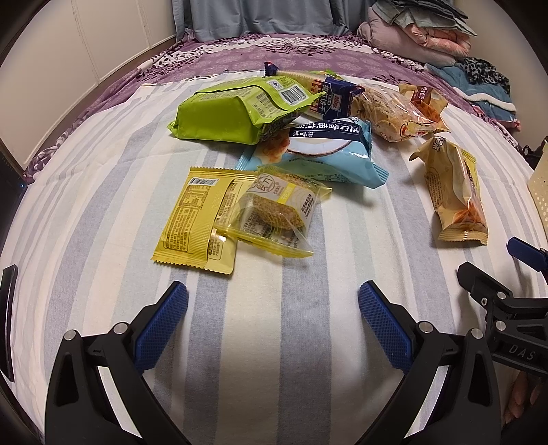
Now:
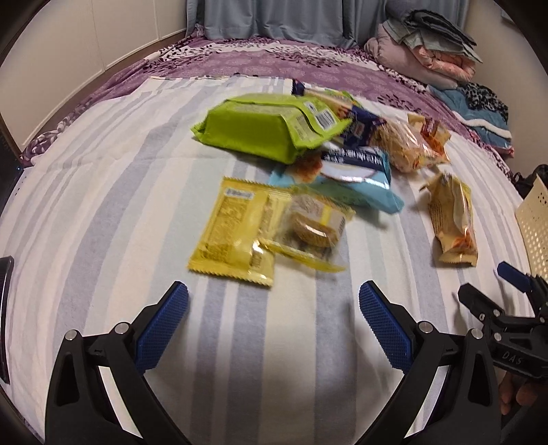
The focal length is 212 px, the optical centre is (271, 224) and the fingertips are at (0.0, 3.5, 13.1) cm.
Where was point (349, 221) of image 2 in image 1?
[326, 200]
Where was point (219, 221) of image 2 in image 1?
[180, 211]
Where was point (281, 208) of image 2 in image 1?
[243, 192]
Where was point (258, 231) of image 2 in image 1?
[217, 217]
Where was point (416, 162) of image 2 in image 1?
[403, 128]
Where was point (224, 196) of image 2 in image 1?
[188, 186]
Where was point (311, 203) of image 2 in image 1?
[270, 182]
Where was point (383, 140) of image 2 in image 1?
[366, 110]
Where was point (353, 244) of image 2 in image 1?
[331, 226]
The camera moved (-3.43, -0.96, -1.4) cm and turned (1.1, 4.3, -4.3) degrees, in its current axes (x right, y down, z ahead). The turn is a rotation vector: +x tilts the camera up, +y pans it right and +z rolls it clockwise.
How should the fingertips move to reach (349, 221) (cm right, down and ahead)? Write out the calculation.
Match in image 1: (326, 200)
Lens distortion: too large to triangulate
Depth by eye: about 16.3 cm
Right of the camera: about 6.3 cm
Down from the camera: about -0.3 cm
From the fingertips = (right, down, depth) - fingertips = (6.3, -0.3, 16.3) - (0.0, 3.5, 13.1) = (6.3, -3.8, 3.2) cm
Between the fingers? no
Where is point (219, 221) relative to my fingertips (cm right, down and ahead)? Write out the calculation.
Match in image 1: (180, 211)
Lens distortion: too large to triangulate
Depth by eye: about 14.3 cm
Right of the camera = (x - centre x) * depth / focal length = (219 - 271) * 14.3 / 212 = -3.5 cm
Down from the camera = (y - centre y) * depth / focal length = (221 - 224) * 14.3 / 212 = -0.2 cm
From the fingertips = (right, down, depth) - fingertips = (-3.5, -0.2, 14.3) - (0.0, 3.5, 13.1) = (-3.5, -3.7, 1.2) cm
Between the fingers? no
